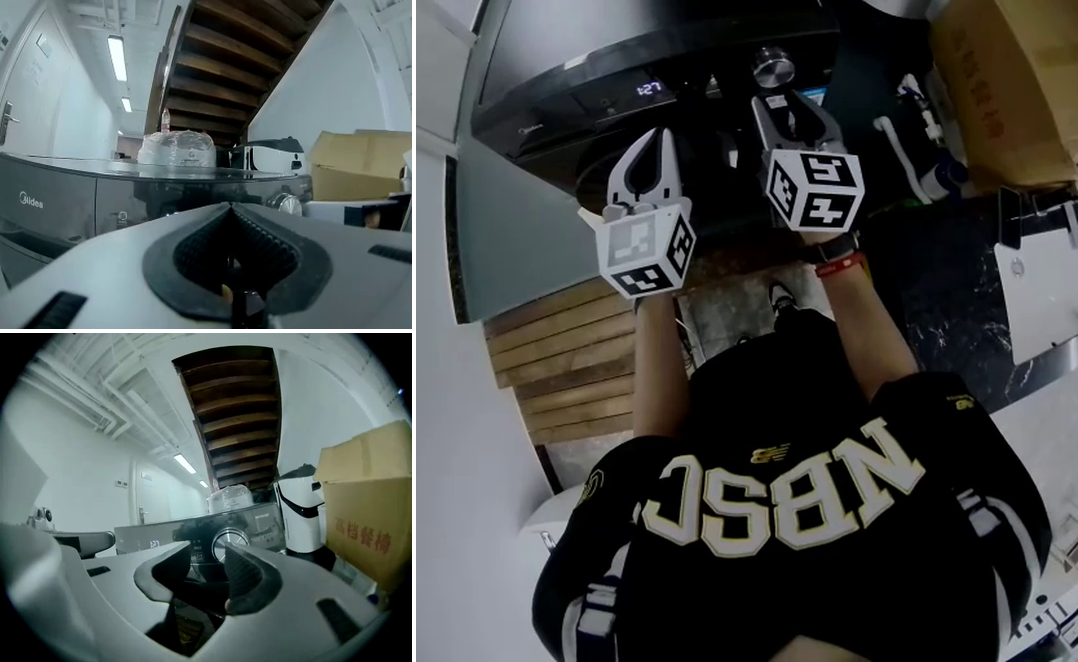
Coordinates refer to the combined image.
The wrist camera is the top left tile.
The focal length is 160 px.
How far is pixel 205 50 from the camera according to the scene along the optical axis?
1.235 m

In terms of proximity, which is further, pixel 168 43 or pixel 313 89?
pixel 168 43

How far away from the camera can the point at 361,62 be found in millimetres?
741

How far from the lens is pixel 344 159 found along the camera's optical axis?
574 mm

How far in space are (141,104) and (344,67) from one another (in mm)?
4522

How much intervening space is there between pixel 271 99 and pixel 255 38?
2.775 ft

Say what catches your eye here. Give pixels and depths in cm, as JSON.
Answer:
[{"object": "dial", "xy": [287, 204], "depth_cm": 24.0}]

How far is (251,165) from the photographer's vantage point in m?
1.322

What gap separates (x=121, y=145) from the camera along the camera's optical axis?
14.565 ft

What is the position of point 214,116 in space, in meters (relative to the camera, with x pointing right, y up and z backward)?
(0.107, 0.611, -1.942)

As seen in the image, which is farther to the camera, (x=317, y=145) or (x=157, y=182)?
(x=317, y=145)

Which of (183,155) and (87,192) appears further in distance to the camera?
(183,155)

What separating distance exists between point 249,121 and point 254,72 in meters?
0.711

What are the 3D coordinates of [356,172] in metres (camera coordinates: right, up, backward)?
(0.617, -0.070, -0.494)

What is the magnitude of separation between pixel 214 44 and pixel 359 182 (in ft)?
4.736

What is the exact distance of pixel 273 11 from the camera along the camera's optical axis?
890 mm

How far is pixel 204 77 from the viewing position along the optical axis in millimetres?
1505

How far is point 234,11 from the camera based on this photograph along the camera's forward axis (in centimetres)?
91.8
